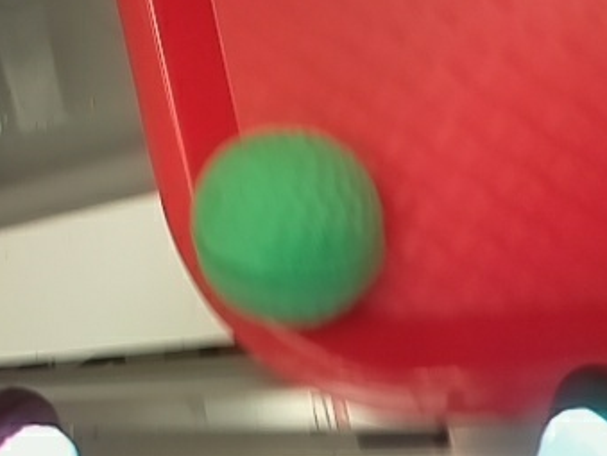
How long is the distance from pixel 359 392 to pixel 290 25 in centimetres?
9.2

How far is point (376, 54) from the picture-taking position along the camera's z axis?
0.473 ft

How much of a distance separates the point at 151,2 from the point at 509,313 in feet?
0.382

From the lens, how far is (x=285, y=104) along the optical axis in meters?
0.154

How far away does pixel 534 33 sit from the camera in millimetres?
131

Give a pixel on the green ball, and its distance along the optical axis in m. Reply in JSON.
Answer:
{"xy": [285, 228], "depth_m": 0.120}

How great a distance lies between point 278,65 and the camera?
0.153 m

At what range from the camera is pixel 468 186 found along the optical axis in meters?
0.142

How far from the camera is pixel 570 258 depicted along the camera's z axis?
0.137 meters

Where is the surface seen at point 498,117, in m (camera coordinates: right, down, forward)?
(0.045, -0.026, 0.137)

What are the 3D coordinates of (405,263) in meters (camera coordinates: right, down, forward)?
(0.026, 0.009, 0.151)

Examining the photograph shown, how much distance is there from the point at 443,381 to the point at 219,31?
0.105m

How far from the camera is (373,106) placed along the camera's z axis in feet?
0.481

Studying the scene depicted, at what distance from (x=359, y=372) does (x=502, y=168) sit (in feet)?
0.191

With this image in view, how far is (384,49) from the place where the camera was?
0.470 feet
